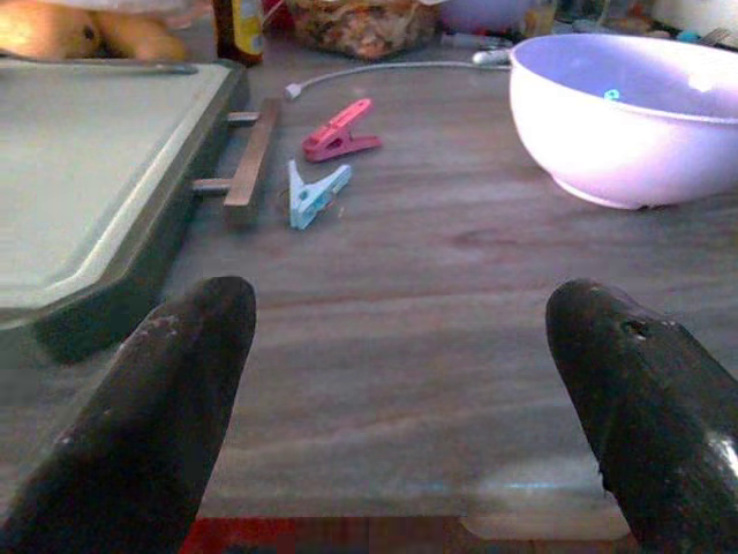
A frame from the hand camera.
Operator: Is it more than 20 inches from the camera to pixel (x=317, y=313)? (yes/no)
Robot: No.
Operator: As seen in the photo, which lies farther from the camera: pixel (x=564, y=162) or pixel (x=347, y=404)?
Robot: Pixel (x=564, y=162).
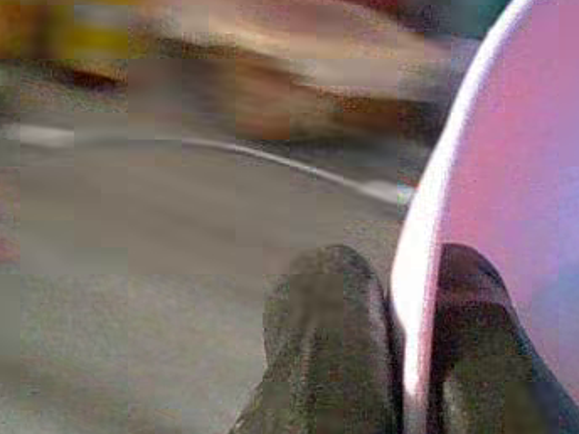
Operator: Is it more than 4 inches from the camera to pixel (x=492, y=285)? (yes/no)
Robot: No.
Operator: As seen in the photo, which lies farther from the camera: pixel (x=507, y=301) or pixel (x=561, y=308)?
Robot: Pixel (x=561, y=308).
